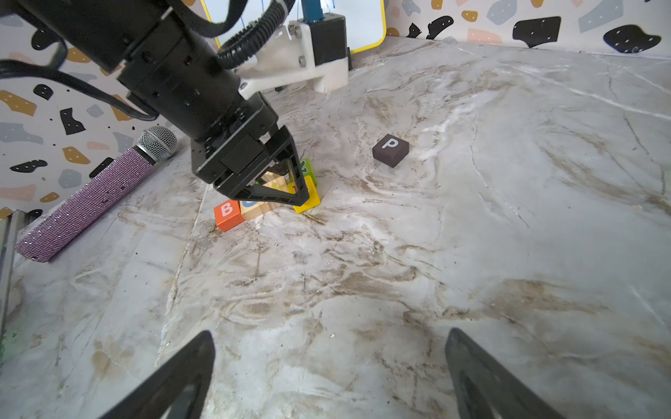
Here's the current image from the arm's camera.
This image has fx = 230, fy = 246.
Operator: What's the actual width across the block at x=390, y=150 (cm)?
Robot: About 3.3 cm.
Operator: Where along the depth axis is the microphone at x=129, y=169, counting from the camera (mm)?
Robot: About 359 mm.
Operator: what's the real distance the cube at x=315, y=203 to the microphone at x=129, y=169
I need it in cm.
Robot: About 31.3 cm.
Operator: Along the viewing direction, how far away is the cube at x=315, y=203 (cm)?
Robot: About 25.9 cm.
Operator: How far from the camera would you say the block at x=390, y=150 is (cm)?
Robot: About 26.0 cm.
